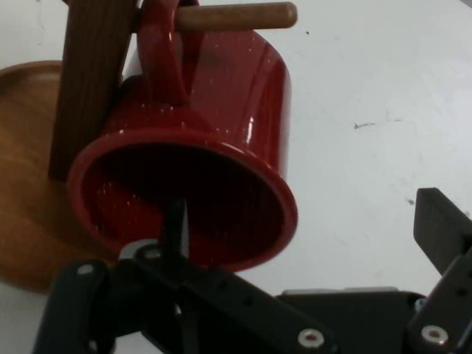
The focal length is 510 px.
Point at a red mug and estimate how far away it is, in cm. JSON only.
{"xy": [222, 124], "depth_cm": 19.9}
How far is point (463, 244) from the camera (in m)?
0.15
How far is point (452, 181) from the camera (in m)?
0.42
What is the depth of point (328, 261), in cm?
34.1
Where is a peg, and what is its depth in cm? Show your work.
Position in the image: (239, 14)
Endpoints: (177, 20), (297, 14)
Size in pixels = sqrt((297 - 177)^2 + (20 - 14)^2) = 120 px
Actual size ≈ 4.5 cm
Depth = focal length * actual size / size in pixels = 510 * 4.5 / 120 = 19.1 cm
